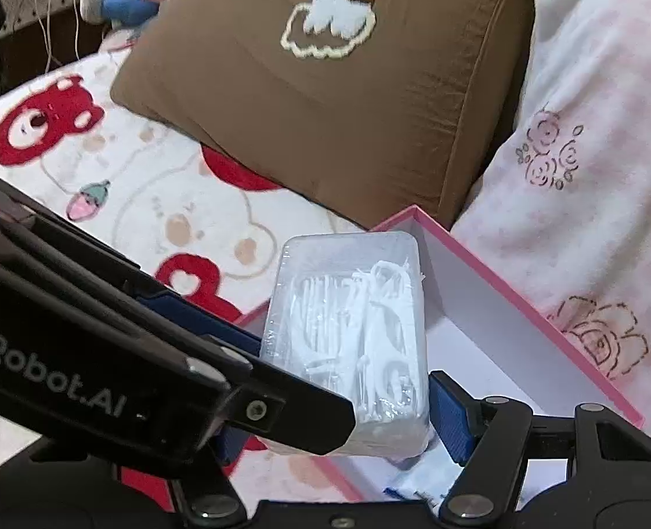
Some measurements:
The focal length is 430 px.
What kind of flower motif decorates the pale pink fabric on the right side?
Roses
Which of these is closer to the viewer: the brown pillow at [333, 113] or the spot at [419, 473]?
the spot at [419, 473]
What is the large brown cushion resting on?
It is resting on a white sheet printed with red and pink cartoon designs.
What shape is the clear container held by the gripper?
It is a rectangular box shape with rounded corners.
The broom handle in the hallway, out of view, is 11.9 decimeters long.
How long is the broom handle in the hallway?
The broom handle in the hallway is 11.9 decimeters long.
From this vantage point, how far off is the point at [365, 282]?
about 14.1 cm
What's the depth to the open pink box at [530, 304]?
about 32.3 cm
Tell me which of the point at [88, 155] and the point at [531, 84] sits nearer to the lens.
the point at [531, 84]
